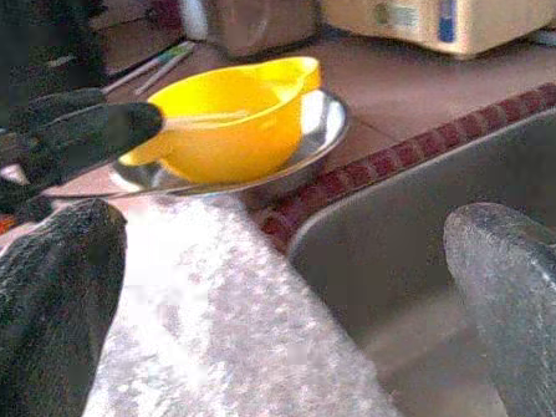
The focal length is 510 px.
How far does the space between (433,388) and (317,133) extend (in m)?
0.200

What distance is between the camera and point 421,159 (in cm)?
34.3

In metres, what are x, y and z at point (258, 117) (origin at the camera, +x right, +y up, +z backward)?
(-0.012, 0.051, -0.280)

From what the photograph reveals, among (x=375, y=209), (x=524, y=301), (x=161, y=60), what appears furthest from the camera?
(x=161, y=60)

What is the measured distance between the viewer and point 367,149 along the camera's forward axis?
1.153ft

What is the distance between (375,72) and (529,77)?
0.128 metres

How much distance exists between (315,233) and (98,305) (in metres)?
0.239

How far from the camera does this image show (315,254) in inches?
12.50

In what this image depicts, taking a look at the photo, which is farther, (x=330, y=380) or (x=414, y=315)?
(x=414, y=315)

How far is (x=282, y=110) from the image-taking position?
289 millimetres

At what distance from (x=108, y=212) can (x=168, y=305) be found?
14.0cm

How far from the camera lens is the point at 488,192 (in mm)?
381

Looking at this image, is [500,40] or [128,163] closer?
[128,163]

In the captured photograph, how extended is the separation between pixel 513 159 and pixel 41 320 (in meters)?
0.381

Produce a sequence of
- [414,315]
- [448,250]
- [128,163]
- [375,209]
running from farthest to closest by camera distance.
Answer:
[414,315] → [375,209] → [128,163] → [448,250]

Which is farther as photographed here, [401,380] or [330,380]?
[401,380]

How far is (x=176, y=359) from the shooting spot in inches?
7.75

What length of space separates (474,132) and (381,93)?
0.303 ft

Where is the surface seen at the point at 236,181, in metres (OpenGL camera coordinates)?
(-0.025, 0.017, -0.300)

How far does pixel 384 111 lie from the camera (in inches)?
15.45

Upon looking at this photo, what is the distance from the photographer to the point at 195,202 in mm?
280

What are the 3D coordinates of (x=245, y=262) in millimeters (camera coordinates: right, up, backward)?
(-15, -25, -231)

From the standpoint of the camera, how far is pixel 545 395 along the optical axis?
0.070 metres
